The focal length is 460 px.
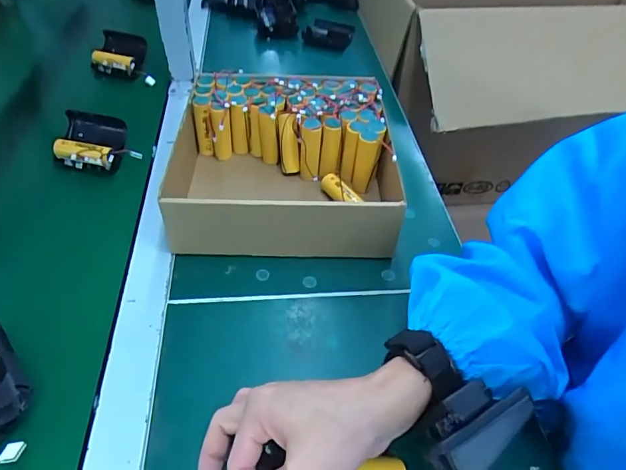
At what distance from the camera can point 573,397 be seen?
0.322 meters

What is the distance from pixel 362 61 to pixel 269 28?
0.605 ft

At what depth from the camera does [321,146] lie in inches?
20.56

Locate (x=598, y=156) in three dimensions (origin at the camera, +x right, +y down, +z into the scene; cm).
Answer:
(19.5, -5.4, 32.0)

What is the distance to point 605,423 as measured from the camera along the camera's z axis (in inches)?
10.87

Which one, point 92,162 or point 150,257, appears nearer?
point 150,257

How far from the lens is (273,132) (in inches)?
20.76

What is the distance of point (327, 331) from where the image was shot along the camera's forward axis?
40.6 cm

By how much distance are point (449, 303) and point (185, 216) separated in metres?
0.241

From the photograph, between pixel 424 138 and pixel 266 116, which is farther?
pixel 424 138

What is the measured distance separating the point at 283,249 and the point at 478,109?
0.369 m

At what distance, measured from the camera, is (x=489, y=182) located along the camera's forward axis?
0.932 metres

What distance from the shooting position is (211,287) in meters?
0.432

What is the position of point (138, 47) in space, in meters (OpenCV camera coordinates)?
(-0.281, -0.302, 0.718)

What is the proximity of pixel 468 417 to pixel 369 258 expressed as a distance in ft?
0.703

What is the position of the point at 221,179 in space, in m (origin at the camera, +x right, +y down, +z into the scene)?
(-0.108, -0.066, 0.532)

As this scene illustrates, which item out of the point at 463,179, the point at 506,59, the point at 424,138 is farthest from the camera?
the point at 463,179

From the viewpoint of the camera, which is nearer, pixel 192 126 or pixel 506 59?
pixel 192 126

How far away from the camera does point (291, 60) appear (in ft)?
2.614

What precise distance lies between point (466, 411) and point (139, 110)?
27.41 inches

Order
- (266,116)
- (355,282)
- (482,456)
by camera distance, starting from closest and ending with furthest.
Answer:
1. (482,456)
2. (355,282)
3. (266,116)

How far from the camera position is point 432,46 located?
637 millimetres

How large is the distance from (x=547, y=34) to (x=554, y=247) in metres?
0.490
